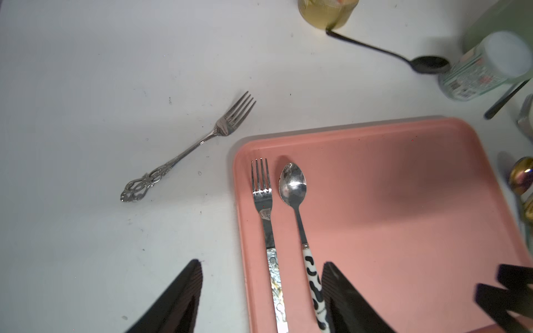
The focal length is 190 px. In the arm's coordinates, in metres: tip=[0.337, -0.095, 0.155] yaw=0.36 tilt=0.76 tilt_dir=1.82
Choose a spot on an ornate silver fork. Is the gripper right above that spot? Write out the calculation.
Ornate silver fork: at (261, 192)
Going straight down, the gripper lands at: (250, 240)
Offset right in the picture ≈ 0.014 m
Offset up in the picture ≈ 0.056 m
Picture right, in the arm's axes = (cos(yaw), sin(yaw)) = (cos(0.36), sin(0.36)) = (0.936, 0.352)
Picture up, in the arm's axes = (-sin(yaw), cos(yaw)) = (-0.352, 0.936)
Move = offset right * picture right + offset up * picture up = 0.014 * (0.936, 0.352) + 0.056 * (-0.352, 0.936) = (-0.007, 0.057) m
Target = tip + move = (0.337, -0.095) + (-0.007, 0.057) = (0.330, -0.038) m
Length of the move = sqrt((-0.007)^2 + 0.057^2) = 0.057 m
Lined up (within 0.02 m)? 0.057 >= 0.02, so no
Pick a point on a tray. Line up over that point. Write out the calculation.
Tray: at (406, 216)
Going straight down, the gripper lands at: (250, 240)
Offset right in the picture ≈ 0.213 m
Offset up in the picture ≈ 0.027 m
Picture right, in the arm's axes = (cos(yaw), sin(yaw)) = (cos(0.36), sin(0.36)) = (0.936, 0.352)
Picture up, in the arm's axes = (-sin(yaw), cos(yaw)) = (-0.352, 0.936)
Move = offset right * picture right + offset up * picture up = 0.213 * (0.936, 0.352) + 0.027 * (-0.352, 0.936) = (0.190, 0.100) m
Target = tip + move = (0.337, -0.095) + (0.190, 0.100) = (0.527, 0.005) m
Length of the move = sqrt(0.190^2 + 0.100^2) = 0.215 m
Lined up before the move (within 0.02 m)? 0.215 >= 0.02, so no
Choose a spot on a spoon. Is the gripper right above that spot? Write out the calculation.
Spoon: at (293, 185)
Going straight down, the gripper lands at: (250, 240)
Offset right in the picture ≈ 0.051 m
Offset up in the picture ≈ 0.063 m
Picture right, in the arm's axes = (cos(yaw), sin(yaw)) = (cos(0.36), sin(0.36)) = (0.936, 0.352)
Picture up, in the arm's axes = (-sin(yaw), cos(yaw)) = (-0.352, 0.936)
Move = offset right * picture right + offset up * picture up = 0.051 * (0.936, 0.352) + 0.063 * (-0.352, 0.936) = (0.026, 0.077) m
Target = tip + move = (0.337, -0.095) + (0.026, 0.077) = (0.363, -0.018) m
Length of the move = sqrt(0.026^2 + 0.077^2) = 0.081 m
Lined up (within 0.02 m)? 0.081 >= 0.02, so no
